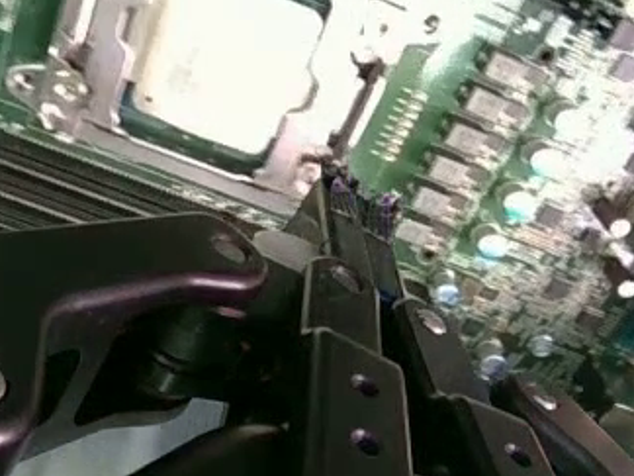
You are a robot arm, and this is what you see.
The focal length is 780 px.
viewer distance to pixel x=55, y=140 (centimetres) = 22
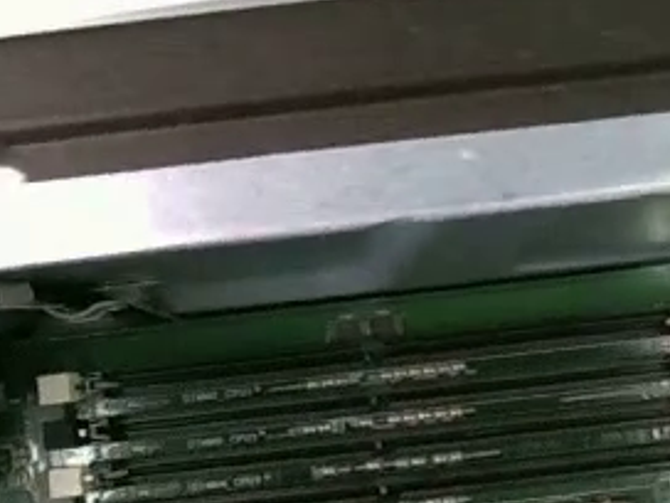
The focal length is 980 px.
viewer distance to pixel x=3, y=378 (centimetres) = 22
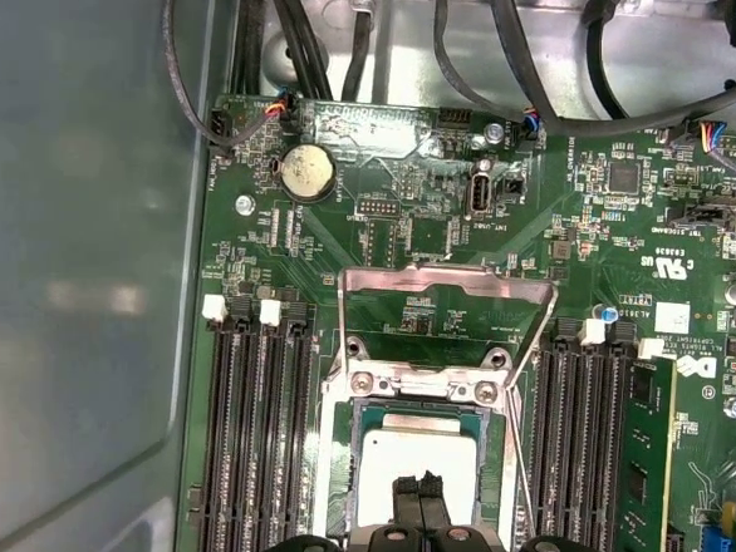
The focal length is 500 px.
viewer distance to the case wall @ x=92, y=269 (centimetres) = 13
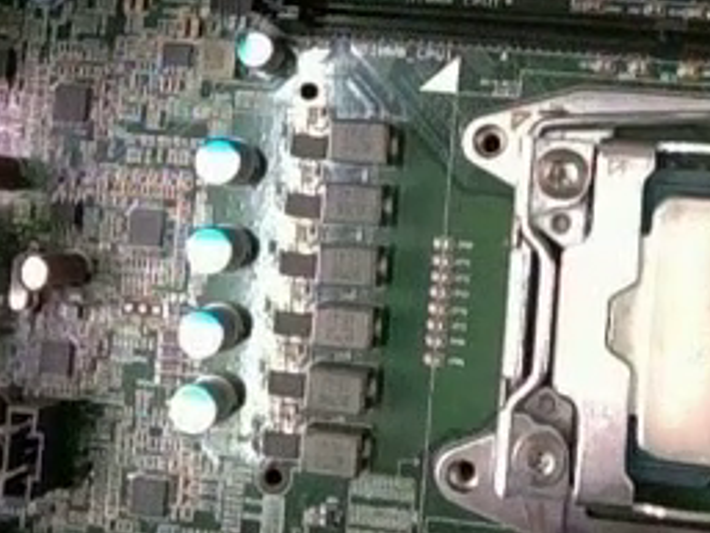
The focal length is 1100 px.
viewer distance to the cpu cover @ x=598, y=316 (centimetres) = 18
